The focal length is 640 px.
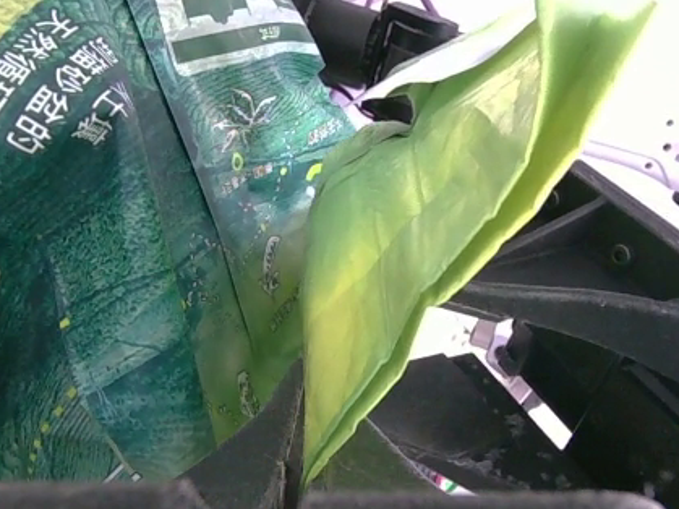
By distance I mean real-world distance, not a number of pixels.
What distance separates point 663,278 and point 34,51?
0.157 meters

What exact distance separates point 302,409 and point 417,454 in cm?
10.3

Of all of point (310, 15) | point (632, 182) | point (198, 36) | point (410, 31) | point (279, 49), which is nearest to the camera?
point (198, 36)

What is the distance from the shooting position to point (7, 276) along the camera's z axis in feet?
0.419

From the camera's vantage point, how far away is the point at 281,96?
0.198 meters

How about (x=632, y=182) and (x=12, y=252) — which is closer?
(x=12, y=252)

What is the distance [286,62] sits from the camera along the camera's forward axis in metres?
0.204

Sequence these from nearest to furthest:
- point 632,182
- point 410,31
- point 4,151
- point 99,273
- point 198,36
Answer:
point 4,151 < point 99,273 < point 198,36 < point 410,31 < point 632,182

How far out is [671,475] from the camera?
18.3cm

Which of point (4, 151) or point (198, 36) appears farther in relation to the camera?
point (198, 36)

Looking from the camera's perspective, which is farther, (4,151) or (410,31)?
(410,31)

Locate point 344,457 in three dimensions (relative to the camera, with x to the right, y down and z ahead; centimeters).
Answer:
(0.1, 2.8, 8.6)

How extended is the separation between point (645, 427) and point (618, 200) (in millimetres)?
70

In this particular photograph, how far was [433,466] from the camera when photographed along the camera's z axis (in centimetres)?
20.1

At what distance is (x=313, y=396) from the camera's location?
111 mm

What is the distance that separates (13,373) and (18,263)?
0.029m

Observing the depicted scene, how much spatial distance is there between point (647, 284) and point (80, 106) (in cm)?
14.7

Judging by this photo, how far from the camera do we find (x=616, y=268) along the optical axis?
0.179m

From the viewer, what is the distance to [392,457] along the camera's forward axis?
0.282 ft

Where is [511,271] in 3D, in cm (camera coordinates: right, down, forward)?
(4.6, 0.5, 16.9)

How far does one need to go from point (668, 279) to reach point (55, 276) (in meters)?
0.151

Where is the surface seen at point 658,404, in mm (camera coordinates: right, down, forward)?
(95, 45, 185)

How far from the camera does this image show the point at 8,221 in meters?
0.121
